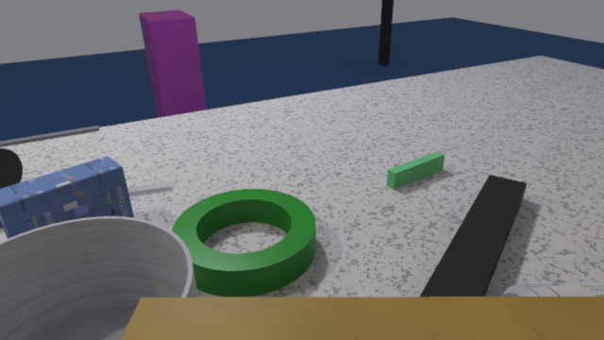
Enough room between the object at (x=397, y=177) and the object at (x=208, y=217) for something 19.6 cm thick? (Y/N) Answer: N
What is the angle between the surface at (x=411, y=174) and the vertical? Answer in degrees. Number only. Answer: 0
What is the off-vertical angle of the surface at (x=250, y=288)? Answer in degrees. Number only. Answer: 0
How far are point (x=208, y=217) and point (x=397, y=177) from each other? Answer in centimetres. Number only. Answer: 19.1
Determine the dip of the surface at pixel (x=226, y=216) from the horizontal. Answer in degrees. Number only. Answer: 90
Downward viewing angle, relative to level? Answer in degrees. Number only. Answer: 27
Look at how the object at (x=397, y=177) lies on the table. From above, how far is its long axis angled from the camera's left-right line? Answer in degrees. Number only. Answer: 34
